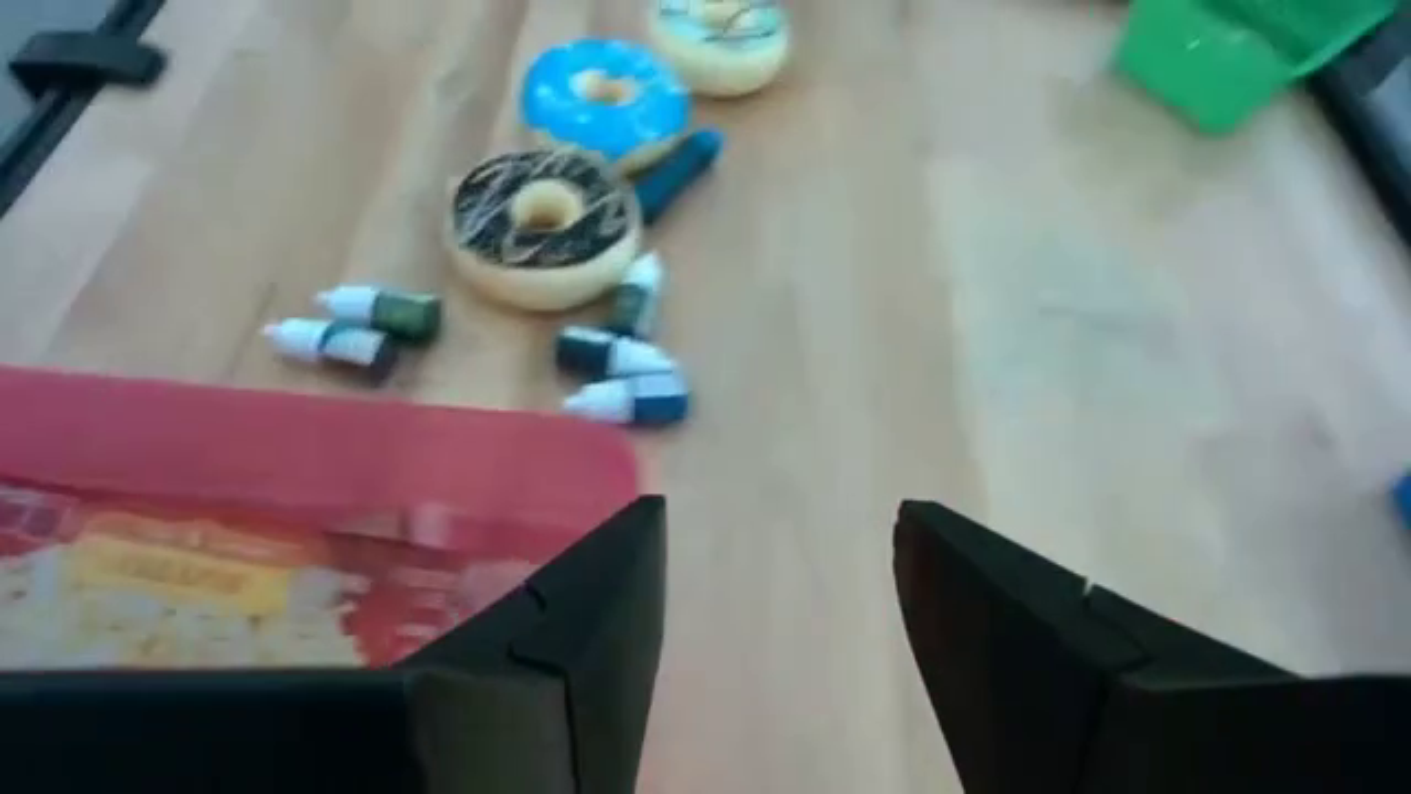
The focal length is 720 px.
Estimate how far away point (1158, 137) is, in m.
0.449
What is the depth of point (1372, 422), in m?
0.352
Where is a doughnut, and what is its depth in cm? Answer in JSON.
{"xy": [545, 212], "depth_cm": 30.9}
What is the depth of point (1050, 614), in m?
0.068
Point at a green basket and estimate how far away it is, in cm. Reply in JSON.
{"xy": [1213, 54], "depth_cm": 42.4}
